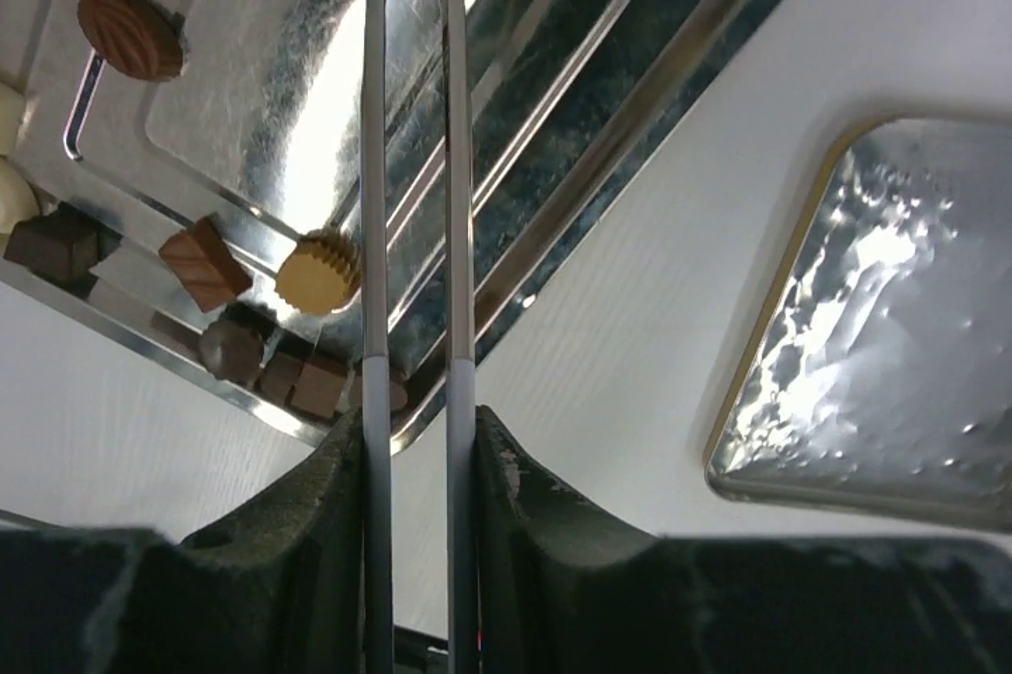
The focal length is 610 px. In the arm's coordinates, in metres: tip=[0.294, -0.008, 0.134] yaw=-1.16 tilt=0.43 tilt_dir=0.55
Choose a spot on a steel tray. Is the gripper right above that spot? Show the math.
Steel tray: at (228, 143)
Where the gripper would land: (443, 256)
Gap right in the image ≈ -0.085 m
Gap up in the image ≈ 0.047 m
Image right, in the arm's axes = (cos(yaw), sin(yaw)) = (cos(-1.16), sin(-1.16)) = (0.399, -0.917)
Image up, in the arm's axes = (-sin(yaw), cos(yaw)) = (0.917, 0.399)
Move = gap right × image right + gap up × image up = -0.085 × (0.399, -0.917) + 0.047 × (0.917, 0.399) = (0.009, 0.097) m
Target = tip + move = (0.294, -0.008) + (0.009, 0.097) = (0.303, 0.089) m
Distance to move = √(0.009² + 0.097²) = 0.097 m
Lined up (within 0.02 m)? 0.097 ≥ 0.02, so no
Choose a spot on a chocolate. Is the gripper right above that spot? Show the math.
Chocolate: at (128, 31)
Where the gripper would land: (443, 256)
Gap right in the image ≈ -0.107 m
Gap up in the image ≈ 0.087 m
Image right, in the arm's axes = (cos(yaw), sin(yaw)) = (cos(-1.16), sin(-1.16)) = (0.399, -0.917)
Image up, in the arm's axes = (-sin(yaw), cos(yaw)) = (0.917, 0.399)
Move = gap right × image right + gap up × image up = -0.107 × (0.399, -0.917) + 0.087 × (0.917, 0.399) = (0.037, 0.133) m
Target = tip + move = (0.294, -0.008) + (0.037, 0.133) = (0.331, 0.125) m
Distance to move = √(0.037² + 0.133²) = 0.138 m
Lined up (within 0.02 m)? 0.138 ≥ 0.02, so no
